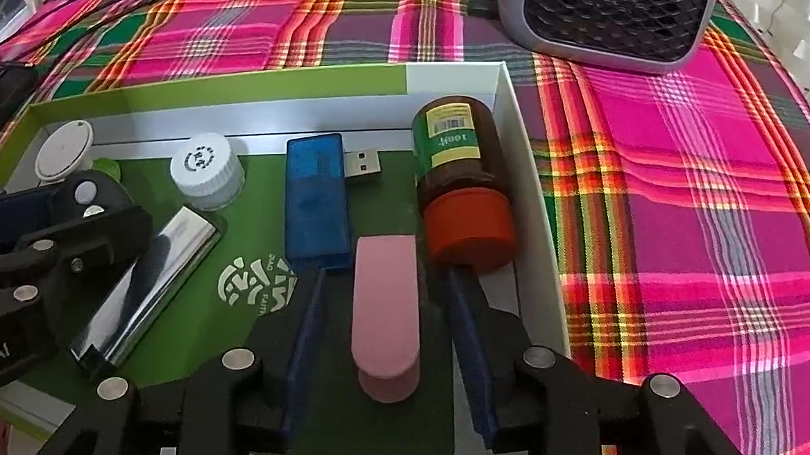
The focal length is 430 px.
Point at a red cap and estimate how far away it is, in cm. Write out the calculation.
Position in the image: (469, 225)
Edges: (426, 240), (513, 223)
Span in the image = √((513 - 426)² + (240 - 223)²) = 89 px
Actual span ≈ 2.6 cm
Depth = focal length · actual span / span in the image = 430 · 2.6 / 89 = 12.6 cm
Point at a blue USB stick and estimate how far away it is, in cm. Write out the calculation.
Position in the image: (315, 216)
Edges: (284, 207), (346, 200)
Span in the image = √((346 - 284)² + (207 - 200)²) = 62 px
Actual span ≈ 2.2 cm
Depth = focal length · actual span / span in the image = 430 · 2.2 / 62 = 15.3 cm
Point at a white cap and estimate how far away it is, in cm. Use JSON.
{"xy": [207, 172], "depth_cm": 15.1}
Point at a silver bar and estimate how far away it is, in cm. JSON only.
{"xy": [149, 285], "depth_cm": 13.2}
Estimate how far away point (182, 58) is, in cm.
23.6
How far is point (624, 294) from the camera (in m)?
0.127
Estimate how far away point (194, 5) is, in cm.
28.3
